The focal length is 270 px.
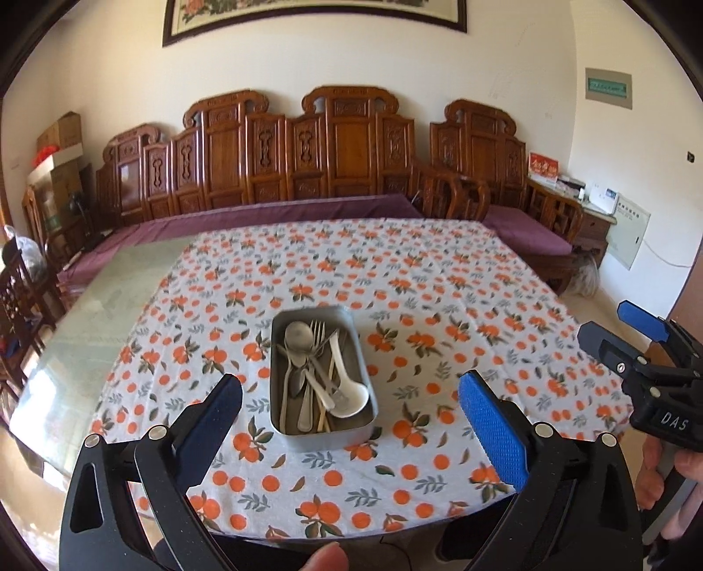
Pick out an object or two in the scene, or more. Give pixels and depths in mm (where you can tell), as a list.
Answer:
- glass-topped table [122,280]
- white ceramic spoon [349,398]: 337 mm
- orange-print tablecloth [395,280]: 579 mm
- carved wooden bench [307,176]: 1338 mm
- grey metal tray [282,421]
- fork [317,329]: 432 mm

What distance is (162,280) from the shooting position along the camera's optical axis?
1.912 feet

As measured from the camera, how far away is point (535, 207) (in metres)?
1.347

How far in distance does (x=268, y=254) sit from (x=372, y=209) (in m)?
0.713

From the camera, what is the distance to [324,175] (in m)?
1.343

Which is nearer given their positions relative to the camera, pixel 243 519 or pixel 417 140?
pixel 243 519

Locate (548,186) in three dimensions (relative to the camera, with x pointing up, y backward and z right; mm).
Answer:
(745, -1318, 1299)

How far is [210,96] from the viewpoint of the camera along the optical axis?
106.0cm

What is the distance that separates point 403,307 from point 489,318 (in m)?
0.179

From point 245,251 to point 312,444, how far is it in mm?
562

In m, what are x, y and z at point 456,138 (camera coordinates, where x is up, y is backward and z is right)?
(0.945, -1.303, 0.619)

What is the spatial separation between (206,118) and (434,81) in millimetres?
1322

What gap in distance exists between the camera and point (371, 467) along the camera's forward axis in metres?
0.277

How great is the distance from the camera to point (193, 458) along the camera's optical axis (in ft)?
0.218

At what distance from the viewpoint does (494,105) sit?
1207 mm

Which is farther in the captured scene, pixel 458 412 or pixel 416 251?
pixel 416 251

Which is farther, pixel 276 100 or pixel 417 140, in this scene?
pixel 417 140

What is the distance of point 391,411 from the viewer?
13.37 inches
